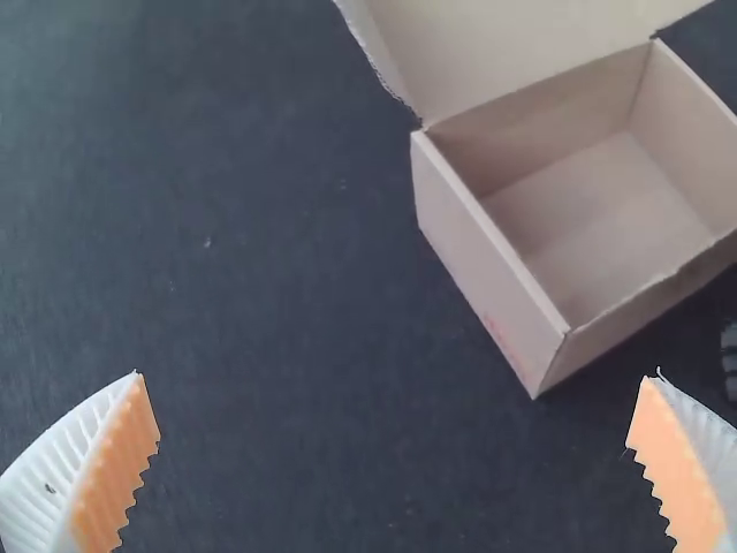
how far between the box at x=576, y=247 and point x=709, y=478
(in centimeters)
29.4 cm.

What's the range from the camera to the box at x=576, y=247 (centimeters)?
37.4 cm.

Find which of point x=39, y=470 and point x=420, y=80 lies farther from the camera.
Point x=420, y=80.

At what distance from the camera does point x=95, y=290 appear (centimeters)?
37.8 cm.

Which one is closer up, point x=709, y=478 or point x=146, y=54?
Point x=709, y=478.

